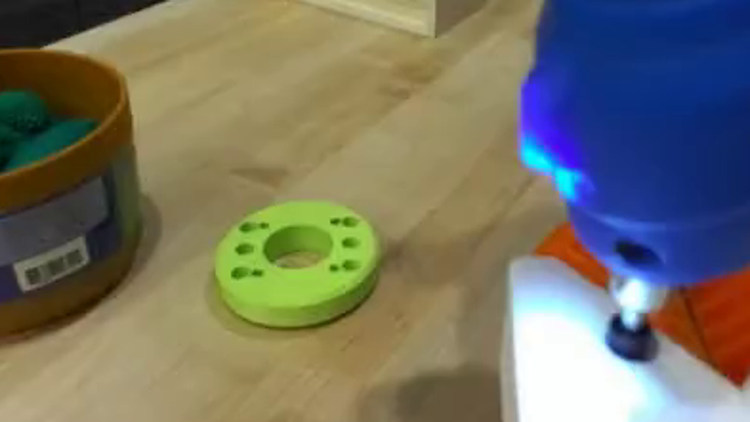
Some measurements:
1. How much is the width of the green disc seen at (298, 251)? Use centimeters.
approximately 8.5 centimeters
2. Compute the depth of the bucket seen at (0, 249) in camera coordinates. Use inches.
approximately 12.2 inches
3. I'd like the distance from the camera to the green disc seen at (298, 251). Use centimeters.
approximately 40.5 centimeters
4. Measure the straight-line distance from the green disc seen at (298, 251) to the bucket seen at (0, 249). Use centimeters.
approximately 14.5 centimeters
